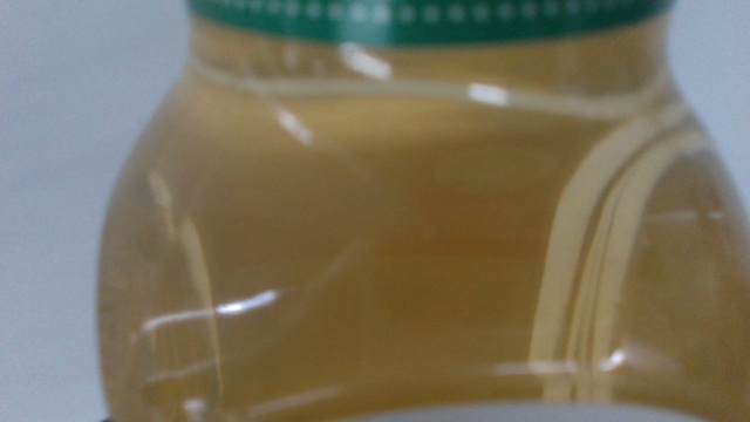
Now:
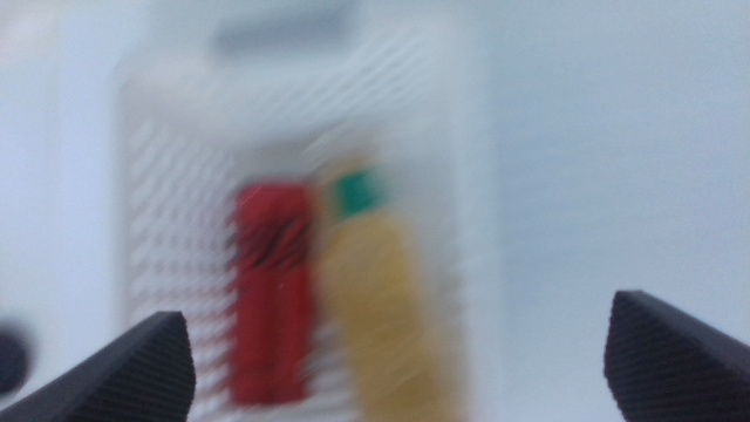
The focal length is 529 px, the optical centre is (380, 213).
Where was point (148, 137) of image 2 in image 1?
out of view
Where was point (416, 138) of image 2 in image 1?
out of view
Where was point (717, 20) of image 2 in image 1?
out of view
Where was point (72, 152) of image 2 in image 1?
out of view
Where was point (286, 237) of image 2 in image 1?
out of view
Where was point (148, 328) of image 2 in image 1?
on the gripper
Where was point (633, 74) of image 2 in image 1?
out of view
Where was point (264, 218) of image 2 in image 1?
out of view
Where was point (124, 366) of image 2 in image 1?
on the gripper
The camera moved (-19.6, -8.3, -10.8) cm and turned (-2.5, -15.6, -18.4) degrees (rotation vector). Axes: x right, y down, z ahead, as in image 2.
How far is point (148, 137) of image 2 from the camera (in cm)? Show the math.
In image 1: out of view, so can't triangulate
Depth ≈ 31.3 cm
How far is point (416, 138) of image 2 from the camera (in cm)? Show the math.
In image 1: out of view, so can't triangulate
Depth ≈ 40.1 cm
